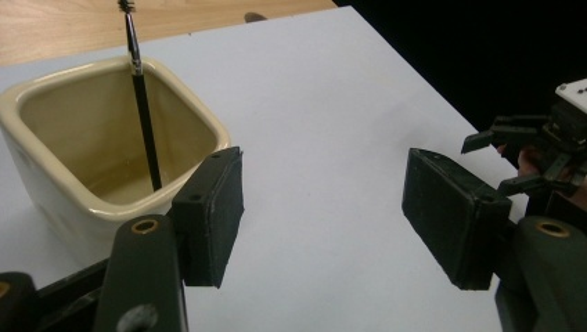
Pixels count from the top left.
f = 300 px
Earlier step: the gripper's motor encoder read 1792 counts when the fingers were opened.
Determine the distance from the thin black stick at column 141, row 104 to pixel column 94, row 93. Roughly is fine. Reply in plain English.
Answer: Pixel column 94, row 93 lies at a distance from the thin black stick at column 141, row 104 of about 2 centimetres.
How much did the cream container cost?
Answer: I can't tell its price from a photo.
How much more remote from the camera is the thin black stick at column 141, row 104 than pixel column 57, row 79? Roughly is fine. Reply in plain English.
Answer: Along the optical axis, the thin black stick at column 141, row 104 is offset behind pixel column 57, row 79 by 3 centimetres.
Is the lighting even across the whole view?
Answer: No, the pale surface is fairly well lit, but the top right corner is almost black.
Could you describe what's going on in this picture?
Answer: A gripper with two dark, chunky fingers is held open above a pale, flat surface. On the left is a cream-coloured square container with a thin dark stick standing in it, and another mechanical gripper is partly visible at the right edge. There is a wooden surface at the top left and a very dark area at the top right.
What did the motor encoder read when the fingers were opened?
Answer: 1792 counts
